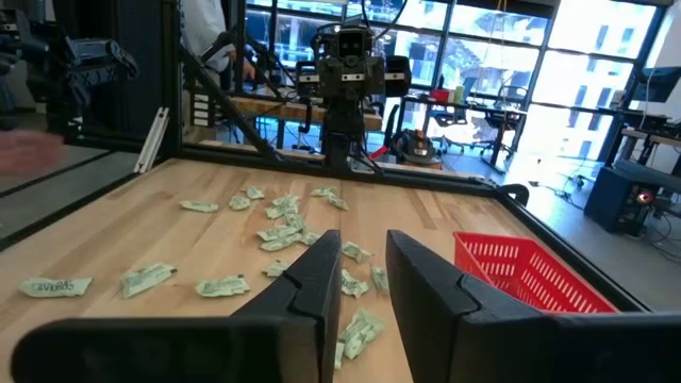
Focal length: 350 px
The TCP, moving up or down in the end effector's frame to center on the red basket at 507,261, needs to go 18.8 cm down.
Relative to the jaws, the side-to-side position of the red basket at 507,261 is 20.9 cm right.
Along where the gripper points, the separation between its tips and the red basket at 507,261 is 29.3 cm.
